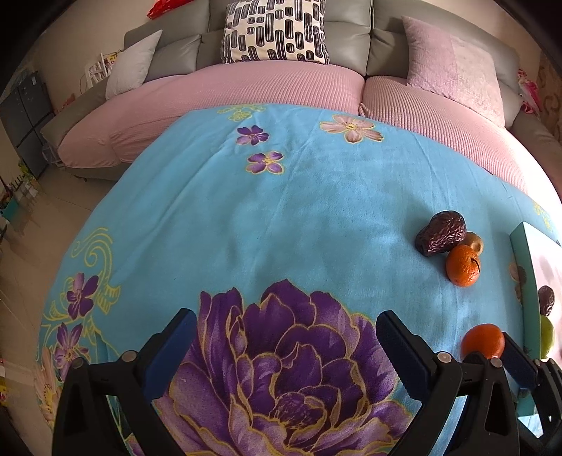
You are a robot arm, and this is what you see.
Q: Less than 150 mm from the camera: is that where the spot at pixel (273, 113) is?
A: no
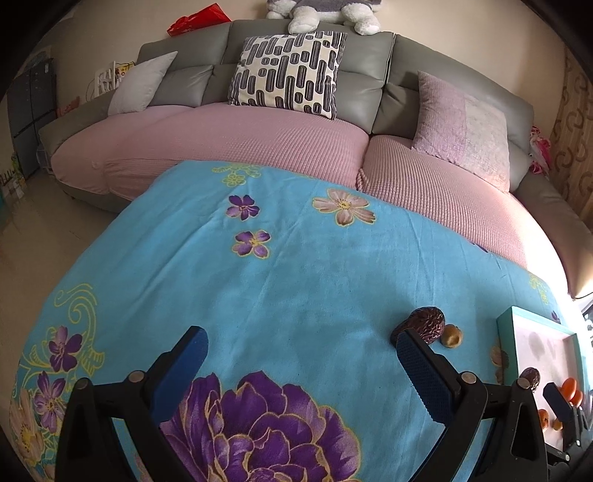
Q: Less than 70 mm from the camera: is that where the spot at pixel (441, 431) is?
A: no
